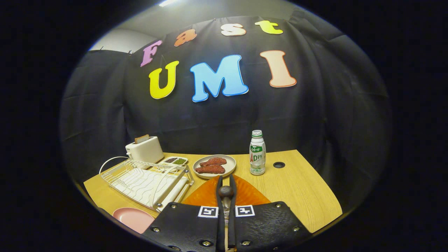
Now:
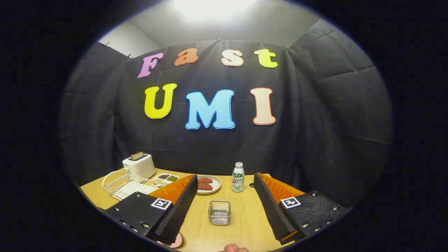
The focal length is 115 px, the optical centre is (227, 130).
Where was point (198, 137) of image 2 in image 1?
[208, 109]
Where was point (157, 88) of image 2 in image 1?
[160, 69]
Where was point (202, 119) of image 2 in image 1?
[210, 88]
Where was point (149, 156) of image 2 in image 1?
[154, 138]
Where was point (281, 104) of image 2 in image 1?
[298, 64]
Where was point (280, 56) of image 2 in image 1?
[283, 25]
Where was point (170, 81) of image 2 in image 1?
[172, 60]
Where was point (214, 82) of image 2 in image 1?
[217, 52]
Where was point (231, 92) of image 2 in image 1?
[238, 56]
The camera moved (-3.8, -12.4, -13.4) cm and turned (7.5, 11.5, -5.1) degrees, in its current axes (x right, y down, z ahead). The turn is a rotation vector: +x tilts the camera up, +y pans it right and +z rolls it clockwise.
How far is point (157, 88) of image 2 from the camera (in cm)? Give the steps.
Same point in image 1: (160, 69)
Lens distortion: too large to triangulate
Depth ≈ 77.0 cm
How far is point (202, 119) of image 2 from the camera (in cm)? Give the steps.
Same point in image 1: (210, 88)
Lens distortion: too large to triangulate
Depth ≈ 77.8 cm
